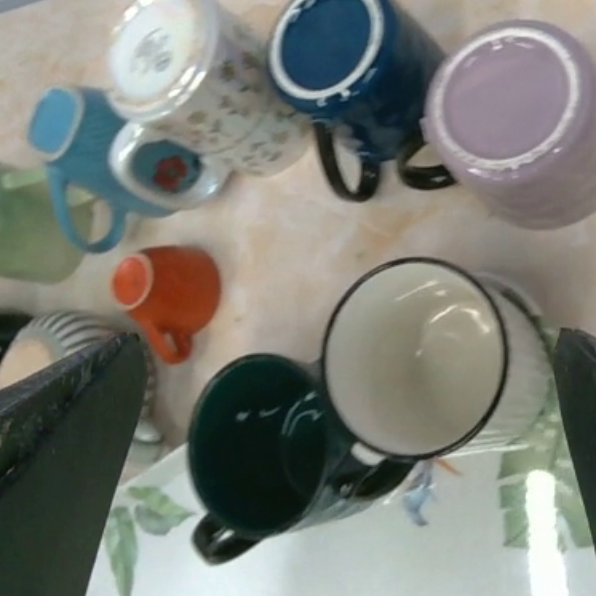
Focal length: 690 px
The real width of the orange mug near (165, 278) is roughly seven centimetres.
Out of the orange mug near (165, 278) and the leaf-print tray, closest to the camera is the leaf-print tray.
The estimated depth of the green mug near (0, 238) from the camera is fifty centimetres.
